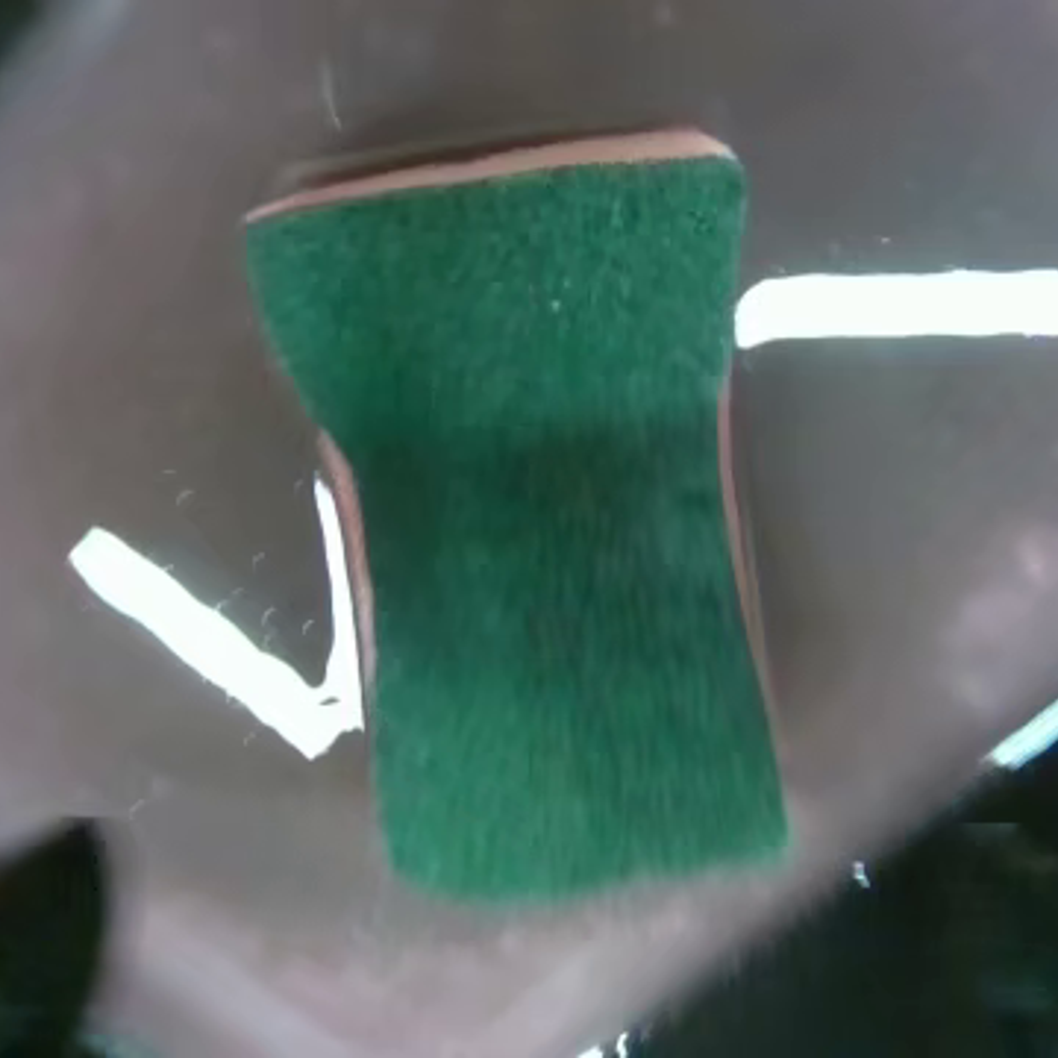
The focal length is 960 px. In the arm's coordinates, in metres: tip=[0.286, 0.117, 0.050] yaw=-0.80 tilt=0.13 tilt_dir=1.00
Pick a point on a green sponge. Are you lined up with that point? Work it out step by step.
Green sponge: pixel (536, 530)
Spot straight below the gripper: (530, 744)
Offset right in the image ≈ 0.000 m
Offset up in the image ≈ 0.028 m
Image right, in the arm's axes = (cos(yaw), sin(yaw)) = (cos(-0.80), sin(-0.80)) = (0.697, -0.717)
Image up, in the arm's axes = (-sin(yaw), cos(yaw)) = (0.717, 0.697)
Move = offset right × image right + offset up × image up = 0.000 × (0.697, -0.717) + 0.028 × (0.717, 0.697) = (0.020, 0.020) m
New position = tip + move = (0.286, 0.117) + (0.020, 0.020) = (0.306, 0.137) m
Distance to move = √(0.020² + 0.020²) = 0.028 m
Lined up (within 0.02 m)? 0.028 ≥ 0.02, so no
